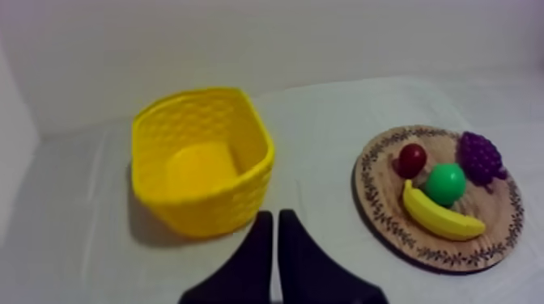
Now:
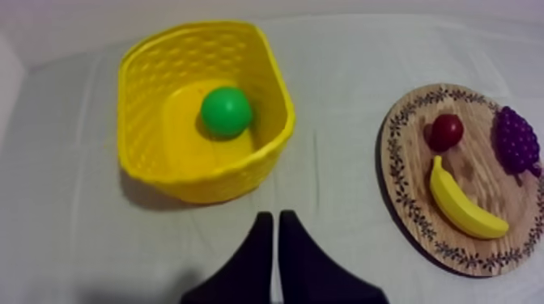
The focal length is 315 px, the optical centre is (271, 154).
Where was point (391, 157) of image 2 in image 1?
[365, 186]
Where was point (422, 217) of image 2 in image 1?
[401, 230]
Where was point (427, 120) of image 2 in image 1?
[394, 156]
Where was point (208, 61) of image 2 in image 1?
[203, 126]
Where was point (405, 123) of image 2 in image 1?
[375, 160]
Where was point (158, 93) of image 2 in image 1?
[162, 152]
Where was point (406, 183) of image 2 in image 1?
[382, 205]
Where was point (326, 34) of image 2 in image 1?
[301, 102]
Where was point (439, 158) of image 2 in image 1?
[409, 181]
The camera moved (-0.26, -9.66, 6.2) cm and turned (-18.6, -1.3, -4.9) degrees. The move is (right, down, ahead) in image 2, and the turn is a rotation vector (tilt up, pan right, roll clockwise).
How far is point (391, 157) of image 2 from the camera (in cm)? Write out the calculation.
In image 1: (365, 186)
Lens distortion: too large to triangulate
Depth ~ 41.5 cm
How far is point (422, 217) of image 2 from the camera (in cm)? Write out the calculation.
In image 1: (401, 230)
Lens distortion: too large to triangulate
Depth ~ 37.4 cm
